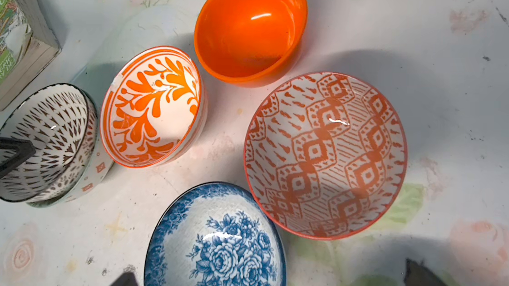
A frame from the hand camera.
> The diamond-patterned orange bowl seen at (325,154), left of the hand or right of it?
right
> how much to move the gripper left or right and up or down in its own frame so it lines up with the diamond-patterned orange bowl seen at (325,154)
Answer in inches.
2.0 right, 2.7 down
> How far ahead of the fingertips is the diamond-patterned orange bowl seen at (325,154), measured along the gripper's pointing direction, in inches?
6.4
